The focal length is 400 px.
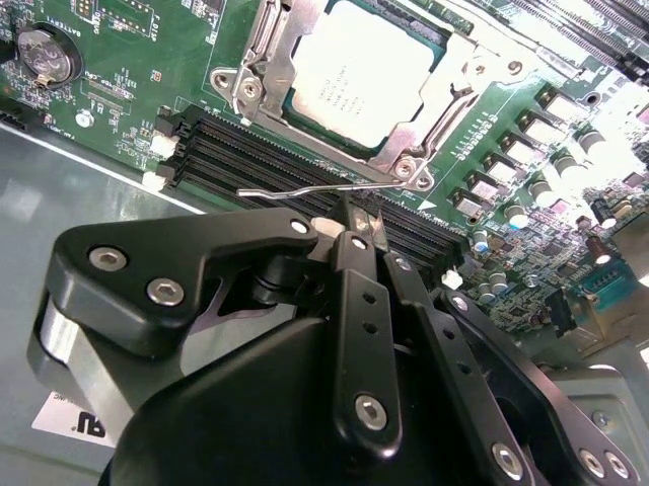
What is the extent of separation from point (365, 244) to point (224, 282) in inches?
1.88

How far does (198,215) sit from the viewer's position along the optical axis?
9.6 centimetres

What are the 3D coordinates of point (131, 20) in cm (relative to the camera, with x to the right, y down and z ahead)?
(-7.2, -8.3, 14.9)

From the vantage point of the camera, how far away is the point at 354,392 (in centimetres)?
6.6

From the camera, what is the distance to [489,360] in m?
0.106

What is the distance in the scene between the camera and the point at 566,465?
79mm

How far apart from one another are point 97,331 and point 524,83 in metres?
0.154

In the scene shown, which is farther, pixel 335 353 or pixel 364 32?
pixel 364 32

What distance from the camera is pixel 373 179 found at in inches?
7.04

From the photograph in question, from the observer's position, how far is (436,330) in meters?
0.094

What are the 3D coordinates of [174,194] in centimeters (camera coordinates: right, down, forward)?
(-7.3, -2.3, 19.6)

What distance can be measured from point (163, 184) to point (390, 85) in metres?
0.106

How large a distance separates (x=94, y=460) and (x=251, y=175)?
0.400 feet

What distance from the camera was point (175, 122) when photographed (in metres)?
0.155

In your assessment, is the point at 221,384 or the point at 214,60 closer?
the point at 221,384

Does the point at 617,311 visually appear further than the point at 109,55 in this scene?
Yes

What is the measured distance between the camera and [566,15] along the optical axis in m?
0.128
